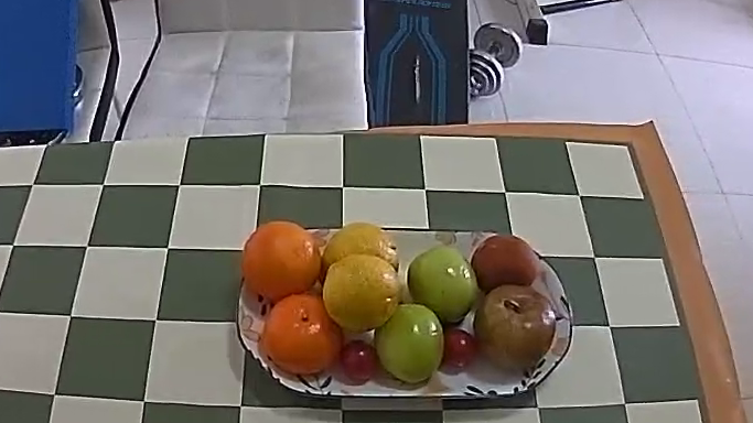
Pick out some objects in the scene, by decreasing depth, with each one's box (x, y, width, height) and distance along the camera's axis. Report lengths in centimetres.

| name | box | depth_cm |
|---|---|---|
| red apple | [471, 235, 70, 57] | 52.6 |
| yellow fruit | [323, 221, 75, 46] | 52.4 |
| green apple | [407, 245, 71, 79] | 51.9 |
| orange fruit | [241, 220, 81, 82] | 51.3 |
| oval fruit plate | [237, 228, 335, 173] | 51.2 |
| orange fruit | [262, 294, 82, 82] | 48.9 |
| green apple | [375, 304, 68, 80] | 48.7 |
| brown pear | [474, 285, 84, 88] | 48.3 |
| yellow fruit | [322, 254, 79, 79] | 47.1 |

